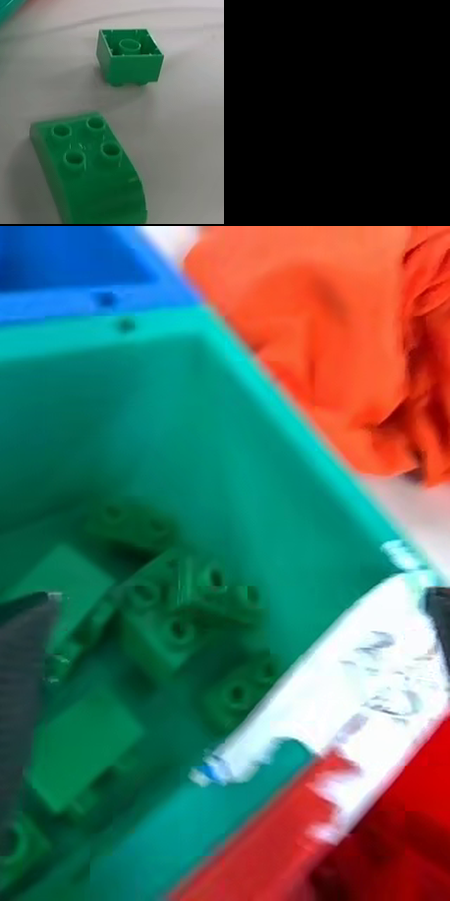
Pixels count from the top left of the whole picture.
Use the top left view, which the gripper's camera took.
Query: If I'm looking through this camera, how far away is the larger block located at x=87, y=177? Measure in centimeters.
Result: 14.3 centimeters.
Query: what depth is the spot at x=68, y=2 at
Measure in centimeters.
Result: 28.0 centimeters.
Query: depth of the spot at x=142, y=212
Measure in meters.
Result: 0.145 meters.
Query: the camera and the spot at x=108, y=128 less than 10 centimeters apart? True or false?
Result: False.
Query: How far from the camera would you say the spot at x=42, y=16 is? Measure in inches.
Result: 10.2 inches.
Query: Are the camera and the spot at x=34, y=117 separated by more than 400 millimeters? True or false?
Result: False.
